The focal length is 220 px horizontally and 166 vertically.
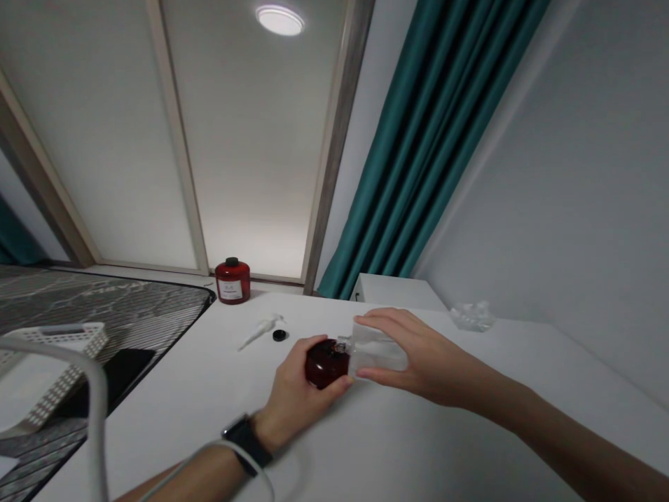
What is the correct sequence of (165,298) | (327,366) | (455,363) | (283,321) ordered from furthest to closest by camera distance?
(165,298), (283,321), (327,366), (455,363)

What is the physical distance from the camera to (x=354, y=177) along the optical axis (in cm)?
107.9

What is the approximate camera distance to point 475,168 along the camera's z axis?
1186 mm

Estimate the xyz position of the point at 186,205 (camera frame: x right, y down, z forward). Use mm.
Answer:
(-963, -385, 1398)

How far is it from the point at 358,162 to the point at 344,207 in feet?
0.949

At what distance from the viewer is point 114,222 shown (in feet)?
5.042

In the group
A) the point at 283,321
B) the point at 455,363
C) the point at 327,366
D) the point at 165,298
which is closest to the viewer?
the point at 455,363

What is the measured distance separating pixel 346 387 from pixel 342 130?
1209 millimetres

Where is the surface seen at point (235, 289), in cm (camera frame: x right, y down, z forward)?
(-22.7, 11.8, 48.9)

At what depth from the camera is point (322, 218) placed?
1297mm

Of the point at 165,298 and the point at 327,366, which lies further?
the point at 165,298

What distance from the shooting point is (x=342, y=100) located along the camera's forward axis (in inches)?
37.35

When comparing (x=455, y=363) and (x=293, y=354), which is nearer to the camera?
(x=455, y=363)

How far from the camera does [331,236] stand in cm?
132.1

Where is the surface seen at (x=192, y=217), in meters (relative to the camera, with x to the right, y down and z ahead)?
(-0.959, -0.298, 1.453)

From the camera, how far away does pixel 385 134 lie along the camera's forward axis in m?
0.928

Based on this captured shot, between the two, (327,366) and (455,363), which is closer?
(455,363)

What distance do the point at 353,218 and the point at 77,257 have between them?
213.7 centimetres

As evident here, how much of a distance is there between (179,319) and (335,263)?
2.873 feet

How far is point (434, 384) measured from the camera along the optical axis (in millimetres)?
203

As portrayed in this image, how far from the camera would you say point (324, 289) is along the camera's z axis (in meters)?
1.510

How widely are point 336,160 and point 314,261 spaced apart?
2.696ft

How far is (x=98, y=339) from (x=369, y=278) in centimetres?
105.9
